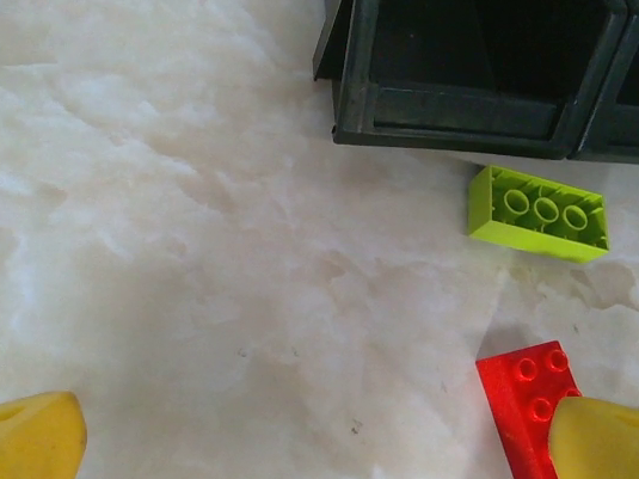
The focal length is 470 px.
Does a rightward nudge carry the green lego at pixel [524, 213] toward the centre or away from the centre of the image?
Answer: away from the centre
To set a cup down as far from the red lego at pixel [527, 380] as possible, which side of the image should it go on, right or left?
Answer: left
If you push the red lego at pixel [527, 380] toward the centre of the photo, on which side of it are you, right or left?
Answer: right
Which is safer from a crop that removes the top part of the photo, the green lego at pixel [524, 213] or the red lego at pixel [527, 380]?
Answer: the red lego
